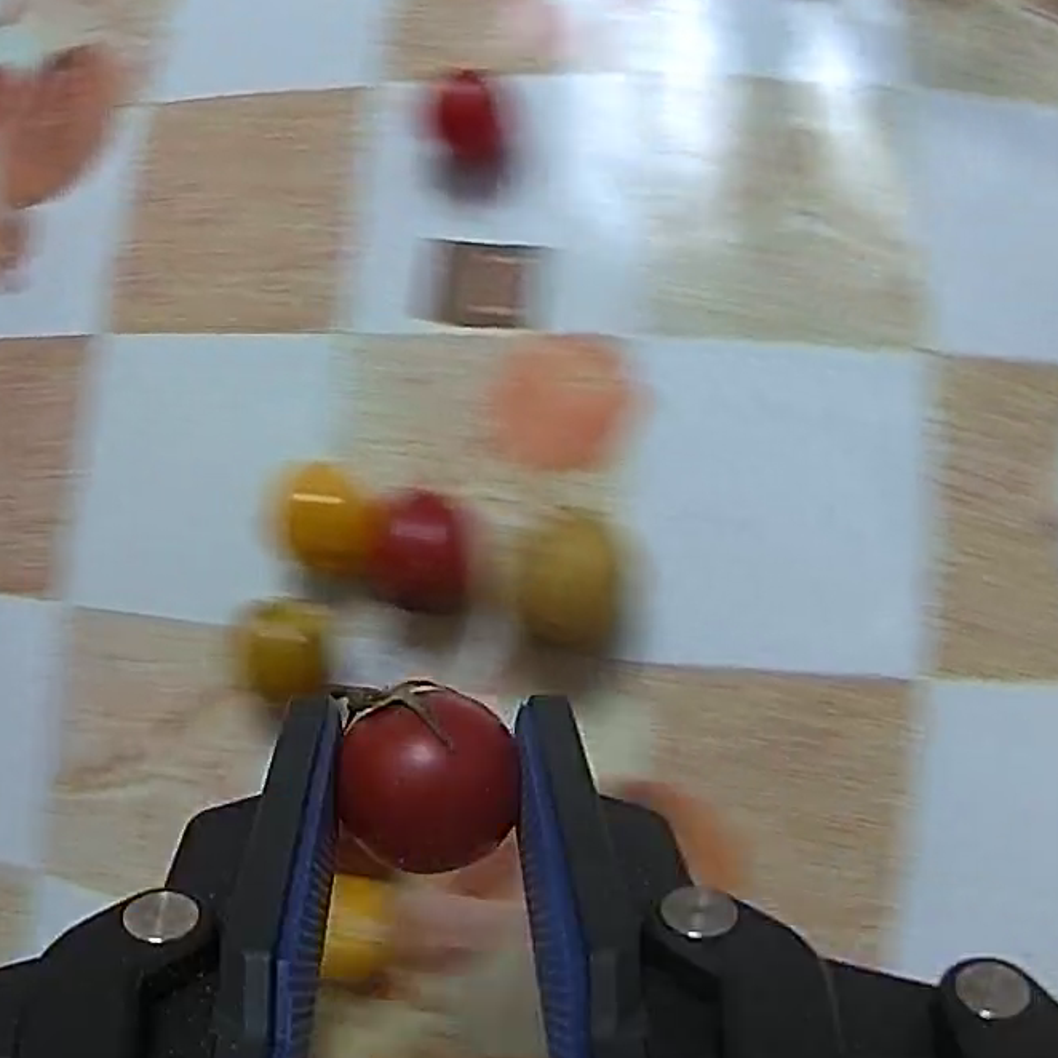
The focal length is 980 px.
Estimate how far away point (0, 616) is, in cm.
22.5
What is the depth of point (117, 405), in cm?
22.7
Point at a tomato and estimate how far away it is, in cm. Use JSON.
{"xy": [424, 758], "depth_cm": 10.5}
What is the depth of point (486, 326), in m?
0.208
